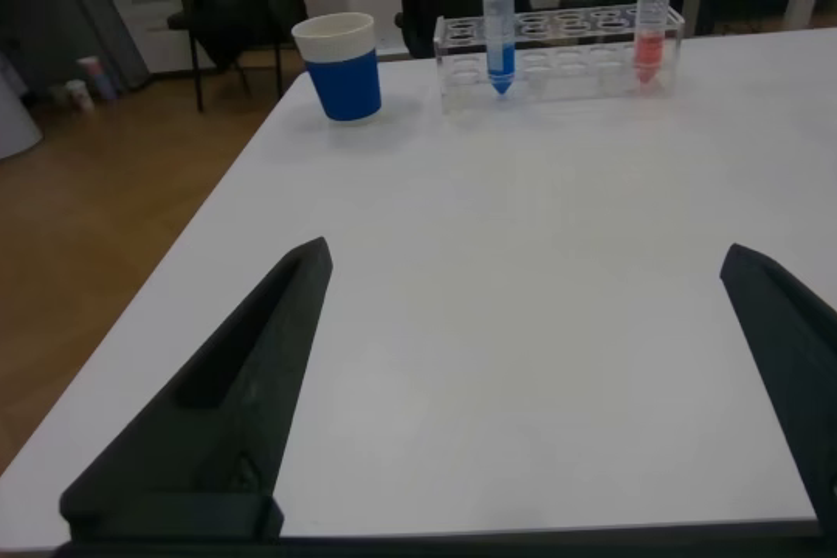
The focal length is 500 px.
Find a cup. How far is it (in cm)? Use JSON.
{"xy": [334, 37], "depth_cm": 44.2}
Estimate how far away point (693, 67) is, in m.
0.558
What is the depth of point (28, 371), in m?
1.254
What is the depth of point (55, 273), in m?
1.559
